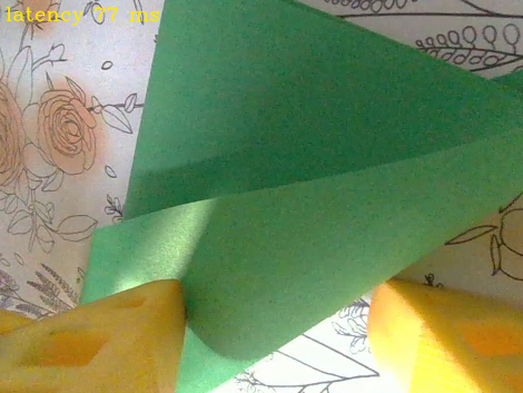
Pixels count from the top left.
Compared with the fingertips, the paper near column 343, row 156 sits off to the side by 0.4 inches right.
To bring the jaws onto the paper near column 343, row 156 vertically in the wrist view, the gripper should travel 1.3 inches up.
